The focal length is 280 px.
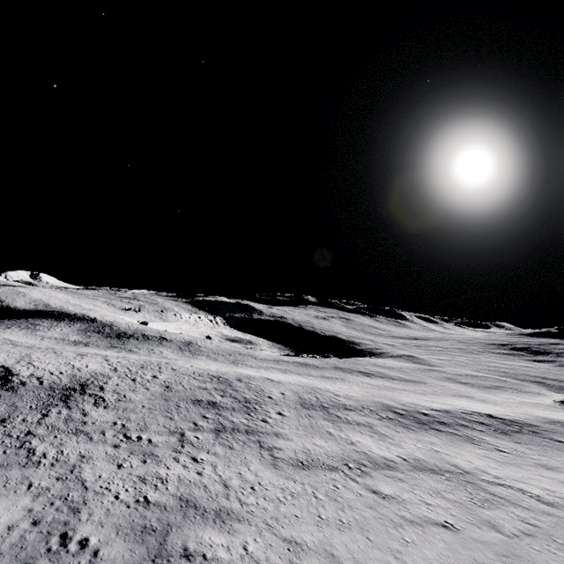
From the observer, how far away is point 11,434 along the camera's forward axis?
2177 cm

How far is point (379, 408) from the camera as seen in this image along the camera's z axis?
1503 inches

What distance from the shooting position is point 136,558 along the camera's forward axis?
11.8m

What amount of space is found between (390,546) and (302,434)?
1463 cm

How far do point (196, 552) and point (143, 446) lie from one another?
39.9ft

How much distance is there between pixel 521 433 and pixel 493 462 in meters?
12.7

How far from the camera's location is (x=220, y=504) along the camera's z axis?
15.9 metres

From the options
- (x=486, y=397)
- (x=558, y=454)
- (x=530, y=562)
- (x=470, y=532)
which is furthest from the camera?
(x=486, y=397)

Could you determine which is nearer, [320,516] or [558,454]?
[320,516]

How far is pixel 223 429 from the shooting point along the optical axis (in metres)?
26.7

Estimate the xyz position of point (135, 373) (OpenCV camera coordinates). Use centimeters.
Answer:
(-2111, 1312, 4056)

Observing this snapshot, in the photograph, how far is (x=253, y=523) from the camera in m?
14.5

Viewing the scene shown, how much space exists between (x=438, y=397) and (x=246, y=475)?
47528 millimetres

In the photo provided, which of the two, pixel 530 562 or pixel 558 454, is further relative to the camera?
pixel 558 454

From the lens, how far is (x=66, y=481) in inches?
672

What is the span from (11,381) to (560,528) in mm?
48846

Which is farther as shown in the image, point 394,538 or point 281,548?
point 394,538

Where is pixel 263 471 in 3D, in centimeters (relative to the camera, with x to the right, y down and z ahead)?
(-134, 1341, 1991)

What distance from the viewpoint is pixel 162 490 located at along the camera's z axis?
1692cm

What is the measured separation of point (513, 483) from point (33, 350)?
6644 cm

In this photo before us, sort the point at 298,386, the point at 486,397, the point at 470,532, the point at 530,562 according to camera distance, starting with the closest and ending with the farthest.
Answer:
the point at 530,562, the point at 470,532, the point at 298,386, the point at 486,397

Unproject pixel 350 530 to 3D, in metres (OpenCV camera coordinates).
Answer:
(3.48, 12.62, 14.35)

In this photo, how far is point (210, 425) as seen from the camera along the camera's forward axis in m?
27.4
